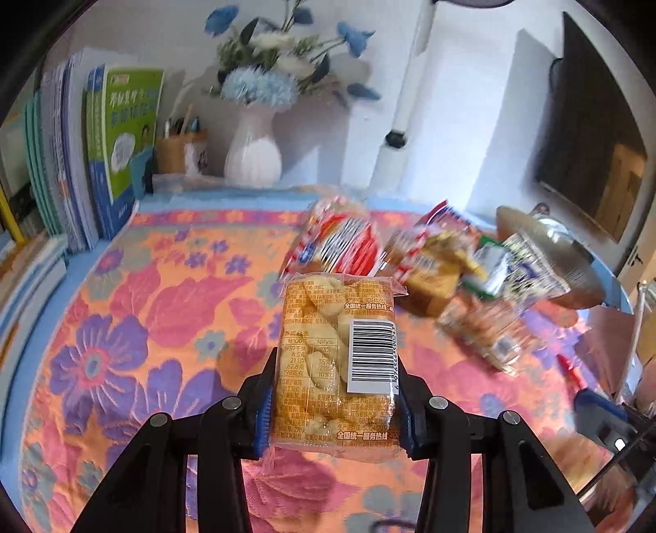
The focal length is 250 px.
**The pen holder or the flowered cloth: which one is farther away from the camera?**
The pen holder is further away.

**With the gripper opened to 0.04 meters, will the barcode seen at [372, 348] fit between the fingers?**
yes

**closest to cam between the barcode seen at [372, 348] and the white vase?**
The barcode is nearer.

